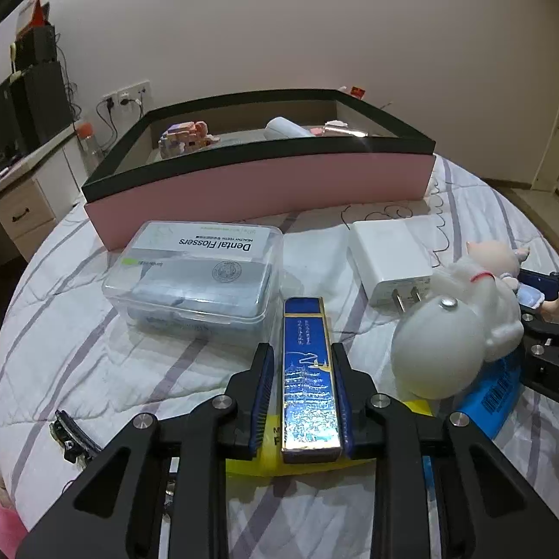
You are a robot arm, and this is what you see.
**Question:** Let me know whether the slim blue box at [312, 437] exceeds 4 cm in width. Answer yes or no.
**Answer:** No.

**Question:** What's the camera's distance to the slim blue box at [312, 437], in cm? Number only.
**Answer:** 7.7

